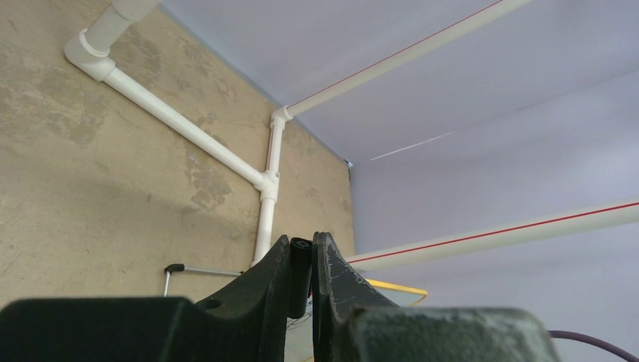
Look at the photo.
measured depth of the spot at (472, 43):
70.6 cm.
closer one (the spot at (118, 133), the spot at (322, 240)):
The spot at (322, 240).
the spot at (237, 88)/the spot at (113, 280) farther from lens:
The spot at (237, 88).
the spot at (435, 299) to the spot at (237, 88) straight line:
70.1 cm.
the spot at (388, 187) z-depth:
103.2 cm.
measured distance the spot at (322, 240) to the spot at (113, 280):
35.8 cm.
